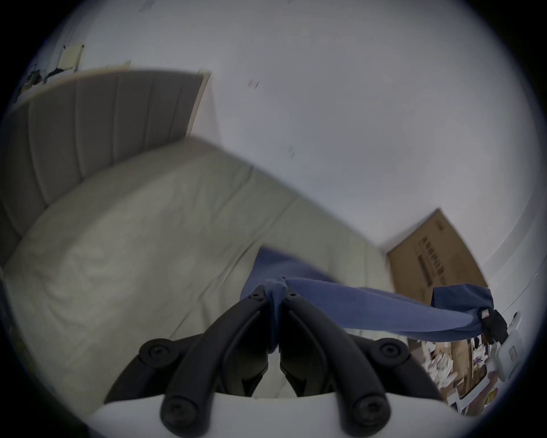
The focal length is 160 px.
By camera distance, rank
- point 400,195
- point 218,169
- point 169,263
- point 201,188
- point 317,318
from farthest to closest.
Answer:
1. point 400,195
2. point 218,169
3. point 201,188
4. point 169,263
5. point 317,318

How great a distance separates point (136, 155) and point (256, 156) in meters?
0.58

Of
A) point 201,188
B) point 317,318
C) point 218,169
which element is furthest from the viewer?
point 218,169

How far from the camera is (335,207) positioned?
0.89m

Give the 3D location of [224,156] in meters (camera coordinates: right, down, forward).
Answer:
(-0.219, -0.283, 0.673)

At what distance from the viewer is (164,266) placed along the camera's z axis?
0.929ft

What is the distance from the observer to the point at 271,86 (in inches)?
22.70

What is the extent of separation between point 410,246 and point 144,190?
1295mm

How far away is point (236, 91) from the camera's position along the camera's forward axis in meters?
0.62

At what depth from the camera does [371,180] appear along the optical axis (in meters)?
0.74

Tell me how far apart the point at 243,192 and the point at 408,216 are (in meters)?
0.98

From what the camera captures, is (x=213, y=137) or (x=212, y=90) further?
(x=213, y=137)

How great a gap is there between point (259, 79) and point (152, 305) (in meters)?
0.89

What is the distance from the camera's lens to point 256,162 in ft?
2.55

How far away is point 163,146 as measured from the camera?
527 mm

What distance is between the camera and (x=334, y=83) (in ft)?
1.65

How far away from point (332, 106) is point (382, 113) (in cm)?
24.1

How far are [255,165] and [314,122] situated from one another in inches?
13.64

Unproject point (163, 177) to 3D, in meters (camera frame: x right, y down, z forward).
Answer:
(-0.353, -0.135, 0.430)

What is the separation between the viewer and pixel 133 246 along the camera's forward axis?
0.877ft

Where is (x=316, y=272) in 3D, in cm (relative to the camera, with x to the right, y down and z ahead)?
(13.3, 16.5, 47.7)

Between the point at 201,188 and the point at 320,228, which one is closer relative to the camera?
the point at 201,188
